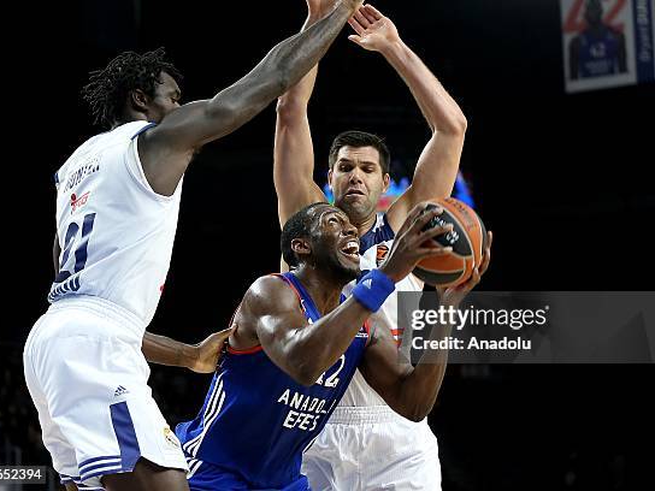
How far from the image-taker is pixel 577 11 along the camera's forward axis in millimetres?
14261

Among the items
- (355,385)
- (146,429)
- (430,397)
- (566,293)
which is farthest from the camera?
(566,293)

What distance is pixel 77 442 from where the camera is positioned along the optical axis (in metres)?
3.31

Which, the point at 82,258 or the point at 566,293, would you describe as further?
the point at 566,293

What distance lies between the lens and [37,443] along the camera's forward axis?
36.6ft

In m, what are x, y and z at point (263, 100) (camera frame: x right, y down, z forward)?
(-0.24, -0.53, 3.75)

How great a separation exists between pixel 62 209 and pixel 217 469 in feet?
3.69

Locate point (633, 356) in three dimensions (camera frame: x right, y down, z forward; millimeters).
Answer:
(4671, 1698, 15640)

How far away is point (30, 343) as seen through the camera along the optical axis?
11.5 feet

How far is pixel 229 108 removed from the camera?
11.9 feet

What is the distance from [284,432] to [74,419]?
0.88 meters

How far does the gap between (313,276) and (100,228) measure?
0.90 m

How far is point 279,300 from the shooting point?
376 cm

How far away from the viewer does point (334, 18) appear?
157 inches

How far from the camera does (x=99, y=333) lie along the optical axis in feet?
11.1

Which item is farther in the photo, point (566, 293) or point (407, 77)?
point (566, 293)

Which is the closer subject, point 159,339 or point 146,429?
point 146,429

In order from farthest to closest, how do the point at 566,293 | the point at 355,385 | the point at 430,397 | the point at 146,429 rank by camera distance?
the point at 566,293 → the point at 355,385 → the point at 430,397 → the point at 146,429

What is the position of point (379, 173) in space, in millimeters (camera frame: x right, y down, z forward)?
(260, -355, 5089)

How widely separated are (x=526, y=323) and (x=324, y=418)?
1183 cm

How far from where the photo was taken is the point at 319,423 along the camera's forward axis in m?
4.02

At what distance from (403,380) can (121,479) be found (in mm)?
1227

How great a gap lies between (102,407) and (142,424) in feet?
0.45
